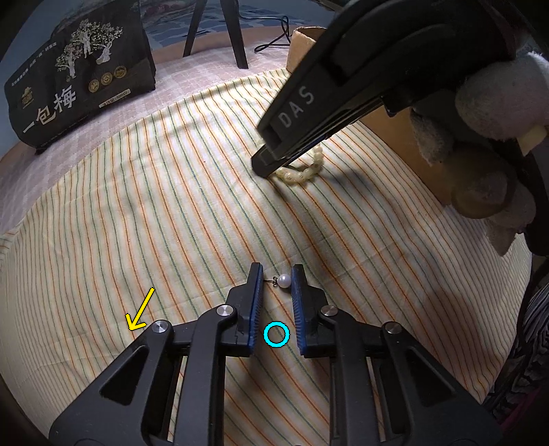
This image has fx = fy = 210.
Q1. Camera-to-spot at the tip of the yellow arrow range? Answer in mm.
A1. 95 mm

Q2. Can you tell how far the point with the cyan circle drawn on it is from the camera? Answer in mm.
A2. 108 mm

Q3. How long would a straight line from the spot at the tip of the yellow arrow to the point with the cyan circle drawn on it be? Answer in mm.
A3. 90 mm

